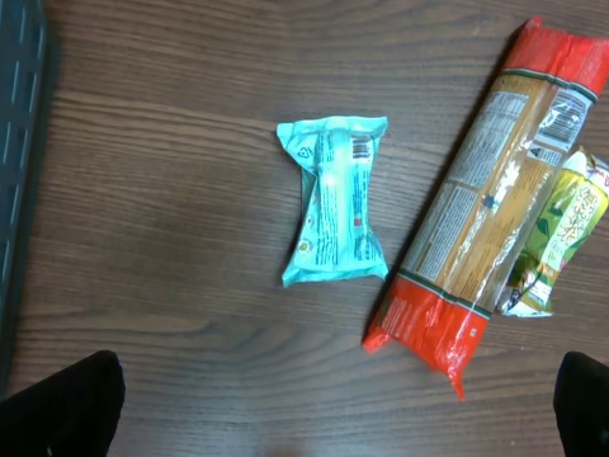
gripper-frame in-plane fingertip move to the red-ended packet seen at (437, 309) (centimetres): right: 7.6, down: 11.0
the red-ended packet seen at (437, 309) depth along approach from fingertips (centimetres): 17.1
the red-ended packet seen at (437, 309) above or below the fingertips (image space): above
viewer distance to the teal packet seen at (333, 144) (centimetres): 30.2
